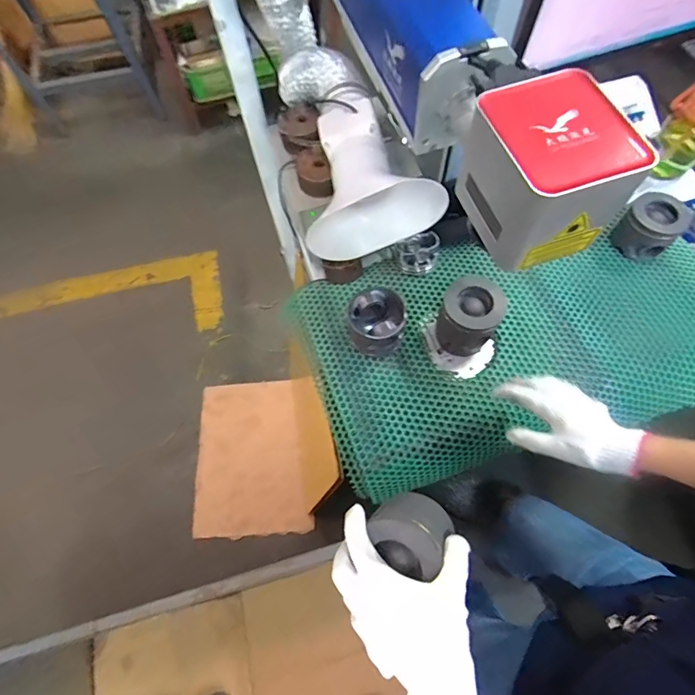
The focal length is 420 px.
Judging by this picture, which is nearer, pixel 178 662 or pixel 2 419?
pixel 178 662

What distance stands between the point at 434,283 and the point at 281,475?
91.2 cm

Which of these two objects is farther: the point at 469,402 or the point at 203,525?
the point at 203,525

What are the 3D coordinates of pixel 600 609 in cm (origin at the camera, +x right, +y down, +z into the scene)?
(24.8, 25.6, 41.7)

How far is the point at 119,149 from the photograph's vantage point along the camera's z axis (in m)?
2.075

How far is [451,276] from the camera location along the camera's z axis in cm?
74.8

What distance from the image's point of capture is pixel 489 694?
19.94 inches

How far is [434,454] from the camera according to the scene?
0.638 metres

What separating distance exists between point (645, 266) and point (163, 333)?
1791 mm

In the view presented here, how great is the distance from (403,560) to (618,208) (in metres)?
0.670

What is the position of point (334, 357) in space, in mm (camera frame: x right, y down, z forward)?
(-21, 17, 695)

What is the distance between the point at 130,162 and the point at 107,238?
1.331ft

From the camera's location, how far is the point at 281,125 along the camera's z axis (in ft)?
2.256

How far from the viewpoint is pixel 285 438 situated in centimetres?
142.9

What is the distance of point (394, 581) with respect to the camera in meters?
0.373

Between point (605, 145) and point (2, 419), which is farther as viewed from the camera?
point (2, 419)

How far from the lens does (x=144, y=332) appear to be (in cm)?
189.9

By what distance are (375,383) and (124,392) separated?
5.126 feet

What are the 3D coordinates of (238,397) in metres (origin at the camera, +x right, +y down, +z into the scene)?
(-0.385, 0.176, 1.495)

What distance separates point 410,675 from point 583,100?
49.7 centimetres

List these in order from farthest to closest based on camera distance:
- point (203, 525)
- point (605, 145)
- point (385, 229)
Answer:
point (203, 525), point (385, 229), point (605, 145)

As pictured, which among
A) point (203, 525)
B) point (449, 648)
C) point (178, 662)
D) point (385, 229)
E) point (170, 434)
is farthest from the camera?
point (170, 434)

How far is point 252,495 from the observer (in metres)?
1.367
